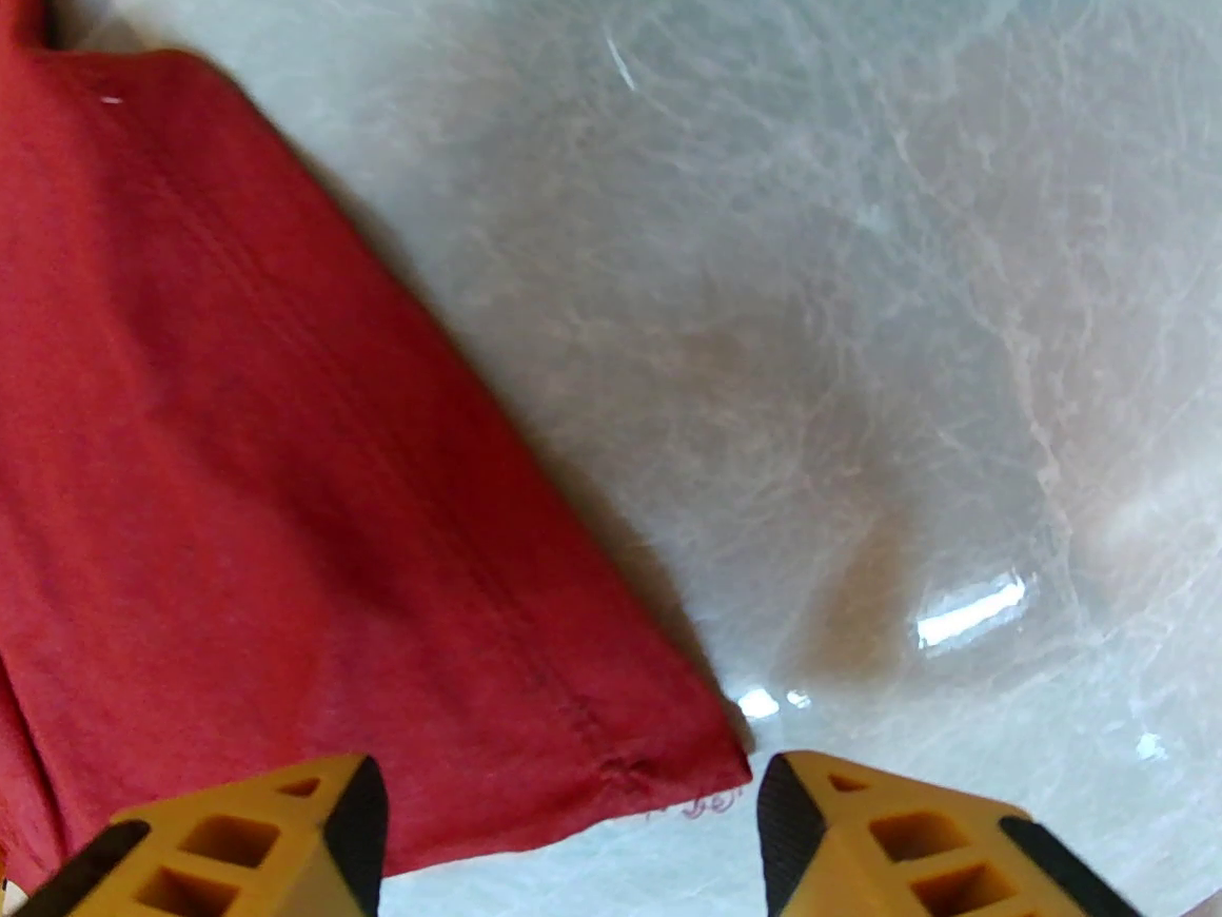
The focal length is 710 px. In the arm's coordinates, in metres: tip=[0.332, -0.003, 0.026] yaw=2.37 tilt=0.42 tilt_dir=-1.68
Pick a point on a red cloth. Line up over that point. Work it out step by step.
Red cloth: at (208, 518)
Spot straight below the gripper: (594, 703)
Error right in the picture ~ -0.071 m
Error up in the picture ~ 0.026 m
Picture right, in the arm's axes = (cos(yaw), sin(yaw)) = (cos(2.37), sin(2.37)) = (-0.717, 0.697)
Picture up, in the arm's axes = (-sin(yaw), cos(yaw)) = (-0.697, -0.717)
Move = error right * picture right + error up * picture up = -0.071 * (-0.717, 0.697) + 0.026 * (-0.697, -0.717) = (0.033, -0.068) m
Goal = tip + move = (0.332, -0.003) + (0.033, -0.068) = (0.365, -0.071) m
Distance to move = sqrt(0.033**2 + (-0.068)**2) = 0.076 m
Lined up before the move (within 0.02 m)? 0.076 >= 0.02, so no
